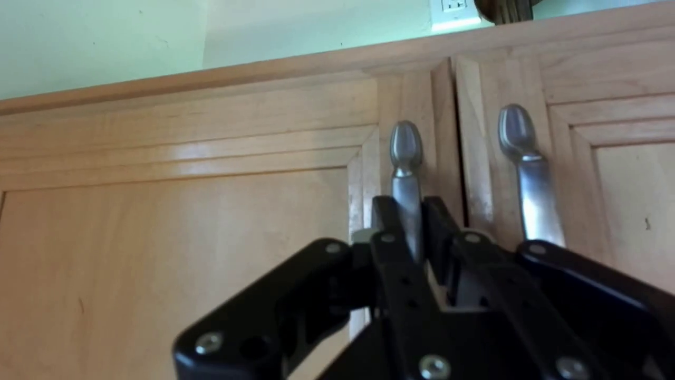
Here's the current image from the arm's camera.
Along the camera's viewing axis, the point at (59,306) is 238 mm out.
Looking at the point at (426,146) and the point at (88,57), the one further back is the point at (88,57).
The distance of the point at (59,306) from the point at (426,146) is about 240 mm.
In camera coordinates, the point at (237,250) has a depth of 219 mm.
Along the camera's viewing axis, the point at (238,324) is 88 mm out.
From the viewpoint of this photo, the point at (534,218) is 164 mm away.
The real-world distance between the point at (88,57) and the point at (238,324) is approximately 468 mm.
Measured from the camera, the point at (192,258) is 225 mm away.
